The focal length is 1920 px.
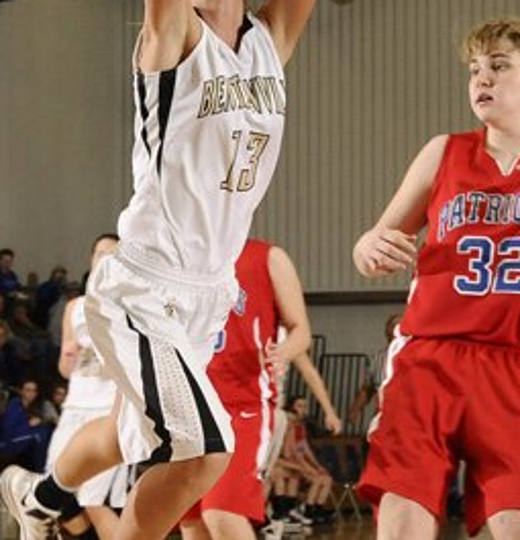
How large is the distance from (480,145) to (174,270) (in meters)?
0.81

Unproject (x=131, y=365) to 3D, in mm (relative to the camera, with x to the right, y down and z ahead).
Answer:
(-307, 229, 4592)

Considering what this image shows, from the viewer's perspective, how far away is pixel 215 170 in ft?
14.9

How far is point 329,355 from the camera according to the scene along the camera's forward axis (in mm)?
23798

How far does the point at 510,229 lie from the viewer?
452 centimetres

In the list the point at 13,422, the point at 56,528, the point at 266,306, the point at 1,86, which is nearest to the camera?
the point at 56,528

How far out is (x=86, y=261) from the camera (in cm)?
2324

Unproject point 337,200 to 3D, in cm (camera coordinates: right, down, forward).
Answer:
(95, -85, 2360)

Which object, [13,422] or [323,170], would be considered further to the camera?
[323,170]

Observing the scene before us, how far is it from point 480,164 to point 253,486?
290 centimetres

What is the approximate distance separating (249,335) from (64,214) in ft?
51.3

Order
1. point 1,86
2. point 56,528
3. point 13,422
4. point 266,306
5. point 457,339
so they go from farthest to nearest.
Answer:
1. point 1,86
2. point 13,422
3. point 266,306
4. point 56,528
5. point 457,339

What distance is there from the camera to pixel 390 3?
23.4 m

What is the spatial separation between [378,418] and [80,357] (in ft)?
15.9

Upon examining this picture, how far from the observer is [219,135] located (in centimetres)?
452

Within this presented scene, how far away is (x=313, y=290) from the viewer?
23775 mm

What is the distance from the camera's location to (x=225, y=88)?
451 centimetres

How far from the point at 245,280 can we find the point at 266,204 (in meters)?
16.8

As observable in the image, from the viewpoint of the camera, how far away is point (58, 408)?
17472 mm

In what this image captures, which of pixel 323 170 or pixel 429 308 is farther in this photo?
pixel 323 170

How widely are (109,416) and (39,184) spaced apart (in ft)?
57.6

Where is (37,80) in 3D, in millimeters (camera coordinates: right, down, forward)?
(-2610, -2225, 22407)
